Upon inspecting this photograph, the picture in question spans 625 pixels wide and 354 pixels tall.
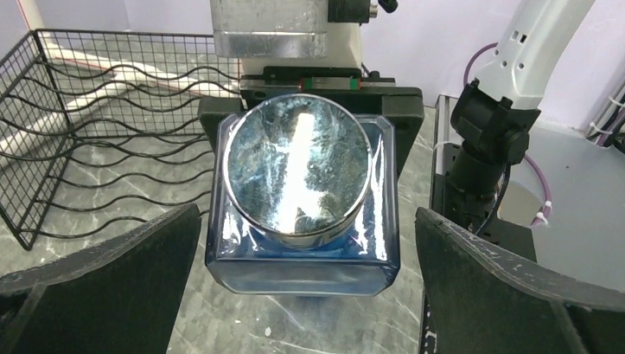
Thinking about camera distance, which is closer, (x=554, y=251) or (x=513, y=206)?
(x=554, y=251)

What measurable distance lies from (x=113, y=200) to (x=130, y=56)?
418 mm

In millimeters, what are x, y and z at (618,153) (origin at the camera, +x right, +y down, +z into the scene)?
(546, -41, 644)

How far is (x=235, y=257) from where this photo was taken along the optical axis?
0.362ft

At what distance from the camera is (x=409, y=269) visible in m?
0.403

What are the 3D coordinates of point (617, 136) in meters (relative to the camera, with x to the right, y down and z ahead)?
(0.558, -0.074, 0.660)

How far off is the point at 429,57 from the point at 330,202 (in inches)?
27.64

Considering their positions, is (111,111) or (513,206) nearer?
(513,206)

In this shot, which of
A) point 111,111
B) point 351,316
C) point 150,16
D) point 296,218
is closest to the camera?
point 296,218

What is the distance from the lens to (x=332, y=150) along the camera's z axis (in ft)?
0.289

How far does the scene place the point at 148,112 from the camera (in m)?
0.580

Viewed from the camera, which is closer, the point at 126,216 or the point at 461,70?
the point at 126,216

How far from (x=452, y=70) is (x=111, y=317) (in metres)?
0.750

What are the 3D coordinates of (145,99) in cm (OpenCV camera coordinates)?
(-27.0, -12.5, 60.8)

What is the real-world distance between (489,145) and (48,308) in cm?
43.9

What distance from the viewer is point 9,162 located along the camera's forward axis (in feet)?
1.477

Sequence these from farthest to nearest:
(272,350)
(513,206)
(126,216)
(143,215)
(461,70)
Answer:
(461,70)
(513,206)
(143,215)
(126,216)
(272,350)

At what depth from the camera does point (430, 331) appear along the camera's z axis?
349 millimetres

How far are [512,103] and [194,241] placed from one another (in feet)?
1.218

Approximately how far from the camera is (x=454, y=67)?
708 millimetres

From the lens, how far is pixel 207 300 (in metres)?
0.351

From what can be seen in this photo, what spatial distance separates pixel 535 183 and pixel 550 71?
8.57 inches

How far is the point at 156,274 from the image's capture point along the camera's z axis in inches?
4.45
